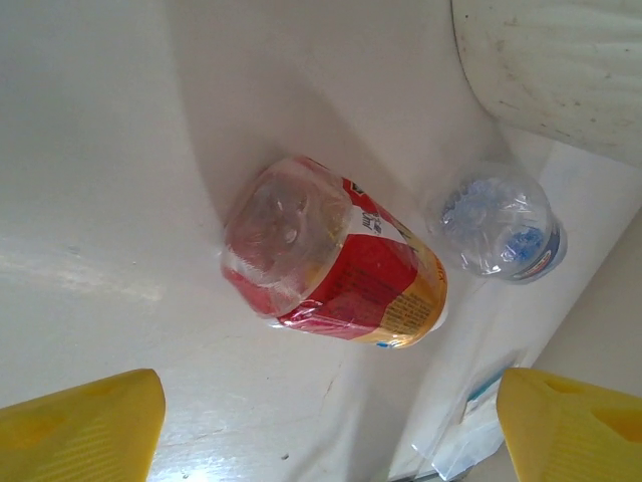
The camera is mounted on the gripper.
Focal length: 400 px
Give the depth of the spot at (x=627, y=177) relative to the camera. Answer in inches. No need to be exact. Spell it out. eighteen inches
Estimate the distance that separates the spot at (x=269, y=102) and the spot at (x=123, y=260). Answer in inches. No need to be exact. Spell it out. three inches
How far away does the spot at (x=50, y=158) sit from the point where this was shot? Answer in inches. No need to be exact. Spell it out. five inches
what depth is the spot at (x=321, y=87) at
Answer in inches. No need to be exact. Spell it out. six inches
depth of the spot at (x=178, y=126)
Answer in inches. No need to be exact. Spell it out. five inches
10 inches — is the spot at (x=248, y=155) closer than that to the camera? yes
